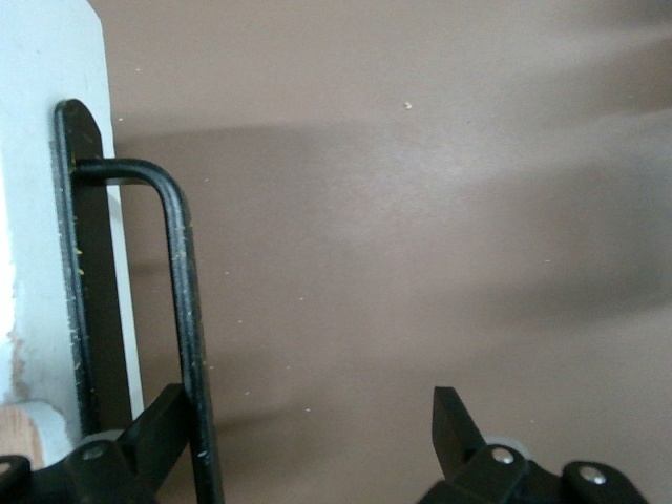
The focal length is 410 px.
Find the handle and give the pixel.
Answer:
[187,293]

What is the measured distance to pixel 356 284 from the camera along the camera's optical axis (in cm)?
30.1

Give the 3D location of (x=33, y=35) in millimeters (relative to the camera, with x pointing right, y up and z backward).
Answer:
(-105, 76, -139)

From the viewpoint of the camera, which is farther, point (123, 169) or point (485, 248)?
point (485, 248)

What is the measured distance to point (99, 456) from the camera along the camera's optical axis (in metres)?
0.102

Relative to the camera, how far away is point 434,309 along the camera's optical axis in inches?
12.11

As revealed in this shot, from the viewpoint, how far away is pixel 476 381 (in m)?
0.310

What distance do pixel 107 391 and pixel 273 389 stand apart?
0.160 meters

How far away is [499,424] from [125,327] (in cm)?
27.7

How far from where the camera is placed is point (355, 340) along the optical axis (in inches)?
11.79

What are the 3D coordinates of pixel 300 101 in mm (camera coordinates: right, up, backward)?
(-28, 114, -299)

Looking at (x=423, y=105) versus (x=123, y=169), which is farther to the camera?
(x=423, y=105)

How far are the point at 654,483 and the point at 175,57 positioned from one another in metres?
0.494

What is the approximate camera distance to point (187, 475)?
28.2 centimetres

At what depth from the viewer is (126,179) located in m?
0.149

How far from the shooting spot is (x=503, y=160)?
318 millimetres

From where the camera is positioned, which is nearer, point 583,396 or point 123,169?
point 123,169

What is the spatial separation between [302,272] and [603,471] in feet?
0.731
